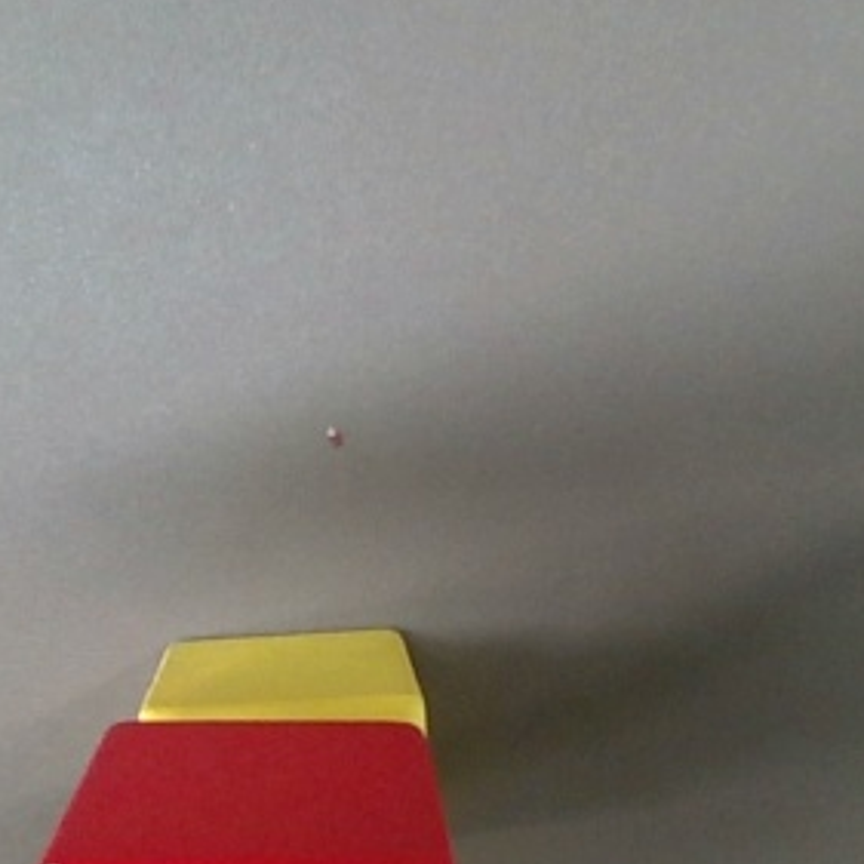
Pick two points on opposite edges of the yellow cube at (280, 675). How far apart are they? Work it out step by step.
Real size ≈ 5.2 cm
Edge pixels: (156, 670), (418, 681)
Size in the image = sqrt((418 - 156)^2 + (681 - 670)^2) = 262 px
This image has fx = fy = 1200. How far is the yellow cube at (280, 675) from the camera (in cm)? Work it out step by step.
Depth = focal length * real size / size in the image = 1200 * 5.2 / 262 = 23.8 cm
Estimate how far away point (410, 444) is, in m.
0.25
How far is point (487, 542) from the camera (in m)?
0.25
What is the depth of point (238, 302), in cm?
24.1
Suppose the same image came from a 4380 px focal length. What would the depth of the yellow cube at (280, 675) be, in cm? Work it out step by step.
Depth = focal length * real size / size in the image = 4380 * 5.2 / 262 = 86.9 cm
